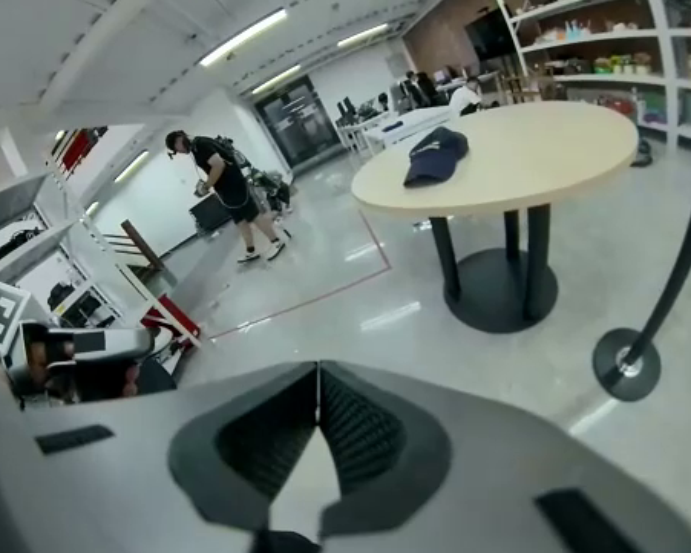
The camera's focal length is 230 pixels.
Operator: Quick one: the spot at (343, 288) nearer the lens than the spot at (472, 55)? Format: JSON
Robot: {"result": true}
Operator: Between the spot at (296, 314) and the spot at (461, 81), what's the distance (m)? Format: JSON
Robot: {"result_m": 5.28}
Operator: What's the camera's distance to the cap at (435, 158) (m)? Format: JSON
Robot: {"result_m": 0.54}
